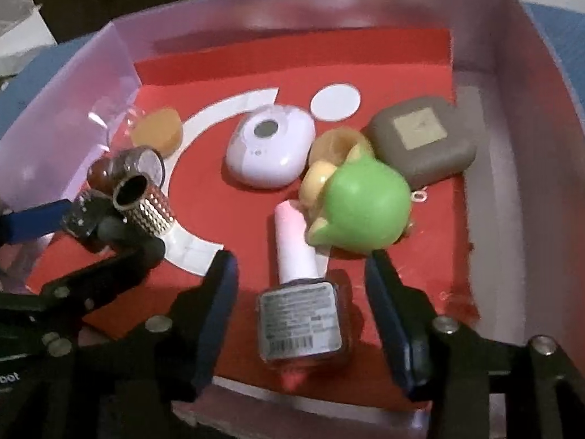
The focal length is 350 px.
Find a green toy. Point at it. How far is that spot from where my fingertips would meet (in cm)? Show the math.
Where the fingertips would meet: pixel (302, 266), depth ≈ 12.9 cm
Green toy: pixel (360, 203), depth ≈ 13.1 cm
Ahead = object depth - fingertip depth = 13.1 - 12.9 = 0.2 cm
Right of the fingertips ≈ 2.2 cm
Down from the fingertips ≈ -2.4 cm
Total distance = √(ahead² + right² + down²) = √(0.2² + 2.2² + (-2.4)²) = 3.3 cm
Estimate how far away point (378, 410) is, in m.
0.108
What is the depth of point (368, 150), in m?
0.162
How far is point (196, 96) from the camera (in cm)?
25.7
